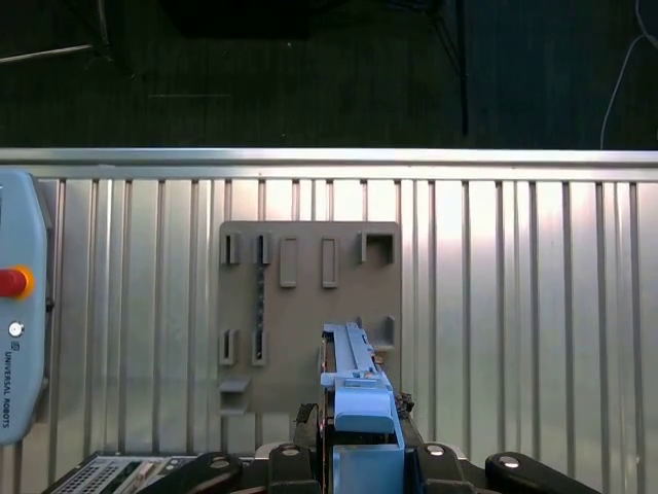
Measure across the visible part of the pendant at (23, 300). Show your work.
True span ≈ 28.5 cm
Endpoints: (23, 171), (23, 437)
Span in the image = 437 - 171 = 266 px
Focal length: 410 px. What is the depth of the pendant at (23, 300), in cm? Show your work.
Depth = focal length · true span / span in the image = 410 · 28.5 / 266 = 43.9 cm
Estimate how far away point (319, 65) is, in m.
1.29
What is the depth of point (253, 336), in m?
0.44
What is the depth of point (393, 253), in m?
0.43
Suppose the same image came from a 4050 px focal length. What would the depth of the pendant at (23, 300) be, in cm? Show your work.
Depth = focal length · true span / span in the image = 4050 · 28.5 / 266 = 433.9 cm
